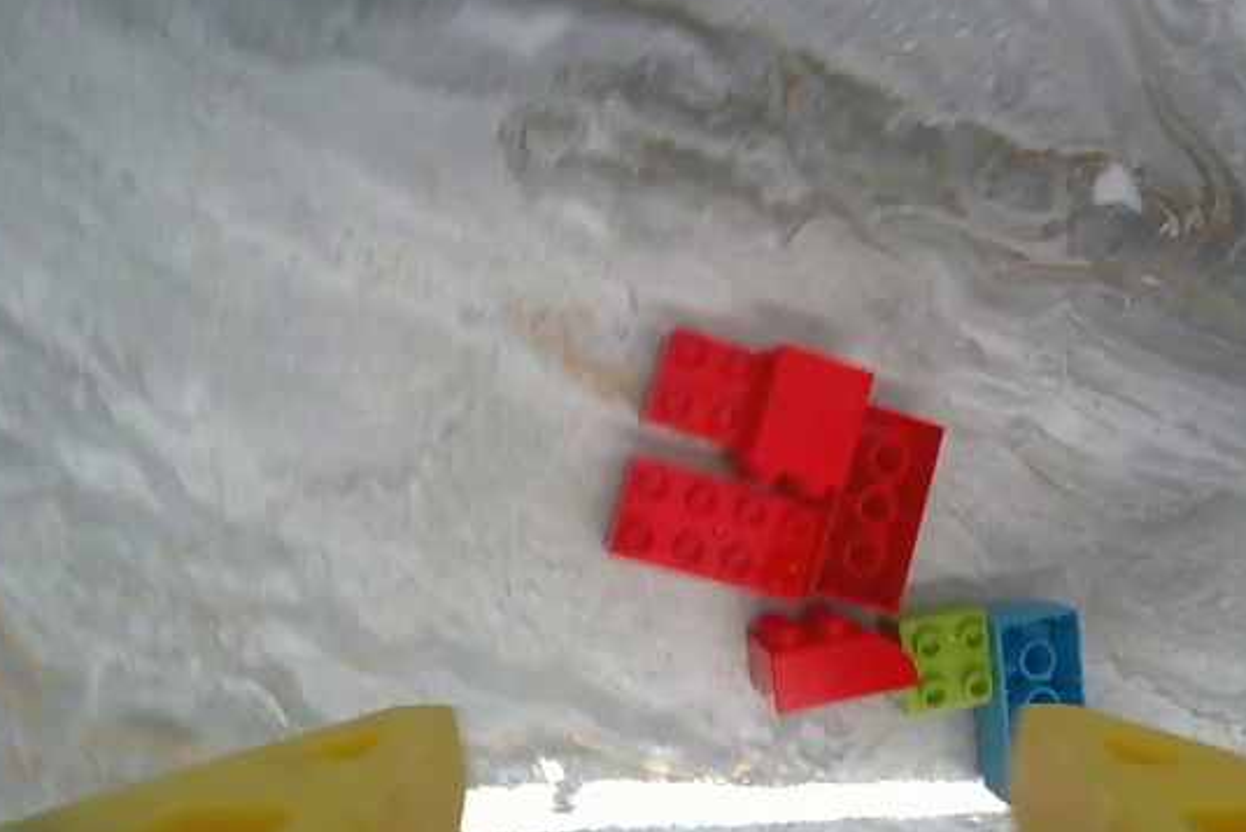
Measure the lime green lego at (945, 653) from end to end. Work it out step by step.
True size: about 3.3 cm
Opposite edges: (941, 610), (951, 710)
Apparent size = sqrt((951 - 941)^2 + (710 - 610)^2) = 100 px
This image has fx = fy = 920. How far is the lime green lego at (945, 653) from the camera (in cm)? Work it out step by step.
Distance from the camera = focal length * true size / apparent size = 920 * 3.3 / 100 = 30.4 cm
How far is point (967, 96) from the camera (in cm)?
33.1
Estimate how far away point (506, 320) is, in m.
0.29
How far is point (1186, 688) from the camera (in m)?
0.35
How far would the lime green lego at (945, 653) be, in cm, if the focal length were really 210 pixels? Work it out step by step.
Distance from the camera = focal length * true size / apparent size = 210 * 3.3 / 100 = 6.9 cm
